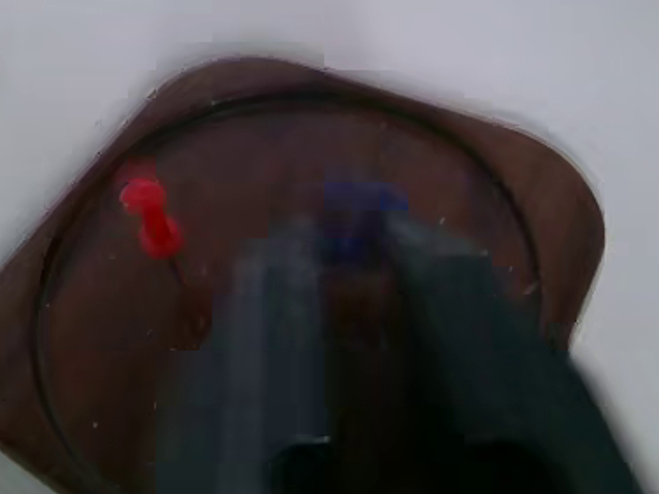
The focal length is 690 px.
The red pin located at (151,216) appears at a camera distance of 10.2 centimetres.
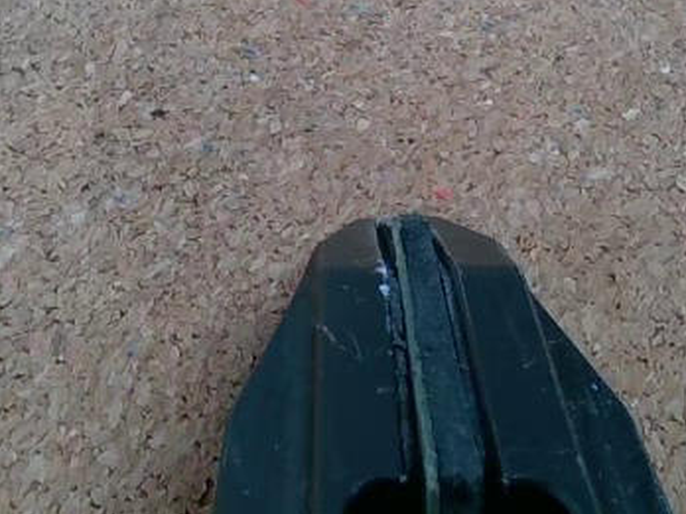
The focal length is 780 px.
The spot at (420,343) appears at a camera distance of 7.0 centimetres.
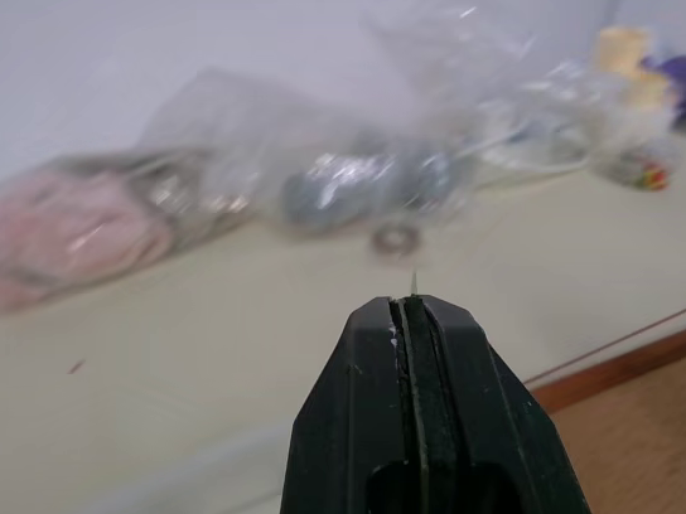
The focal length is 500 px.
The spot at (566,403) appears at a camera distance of 29.1 centimetres.
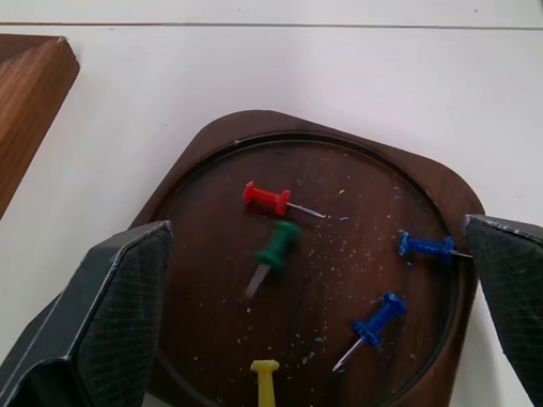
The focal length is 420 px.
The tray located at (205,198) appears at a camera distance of 13.6 centimetres.
